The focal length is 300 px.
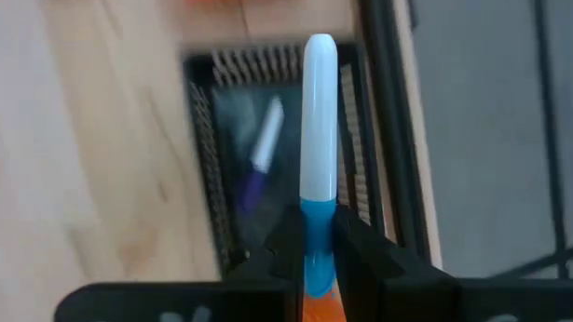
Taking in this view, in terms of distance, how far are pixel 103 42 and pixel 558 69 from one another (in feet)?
6.256

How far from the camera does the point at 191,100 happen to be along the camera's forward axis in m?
0.172

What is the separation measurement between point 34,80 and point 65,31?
0.125ft

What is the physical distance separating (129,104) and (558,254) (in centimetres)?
205.1

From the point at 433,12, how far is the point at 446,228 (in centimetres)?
91.9

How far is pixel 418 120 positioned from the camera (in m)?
0.261

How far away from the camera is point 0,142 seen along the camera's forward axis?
7.61 inches

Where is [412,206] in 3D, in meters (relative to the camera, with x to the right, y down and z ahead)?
(0.107, 0.038, 0.255)

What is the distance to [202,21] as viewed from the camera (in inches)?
8.60

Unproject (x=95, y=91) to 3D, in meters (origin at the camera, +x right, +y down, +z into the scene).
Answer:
(-0.130, -0.047, 0.205)

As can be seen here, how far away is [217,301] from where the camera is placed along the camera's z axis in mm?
36

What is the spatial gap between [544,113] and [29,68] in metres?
1.868

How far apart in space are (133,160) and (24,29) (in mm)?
105

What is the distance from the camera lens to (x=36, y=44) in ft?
0.639

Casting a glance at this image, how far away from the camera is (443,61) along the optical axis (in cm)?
125.8

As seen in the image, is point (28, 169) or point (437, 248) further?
point (437, 248)

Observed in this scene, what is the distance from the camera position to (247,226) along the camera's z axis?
0.763 feet

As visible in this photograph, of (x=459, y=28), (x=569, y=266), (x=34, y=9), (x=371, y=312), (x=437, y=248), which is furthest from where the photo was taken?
(x=569, y=266)

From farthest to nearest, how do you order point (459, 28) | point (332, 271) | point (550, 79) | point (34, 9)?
1. point (550, 79)
2. point (459, 28)
3. point (34, 9)
4. point (332, 271)

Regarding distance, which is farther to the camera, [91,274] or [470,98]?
[470,98]

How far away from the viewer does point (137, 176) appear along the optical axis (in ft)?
0.704

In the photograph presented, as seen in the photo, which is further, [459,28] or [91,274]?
[459,28]

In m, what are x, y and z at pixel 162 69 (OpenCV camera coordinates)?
(-0.088, -0.065, 0.214)
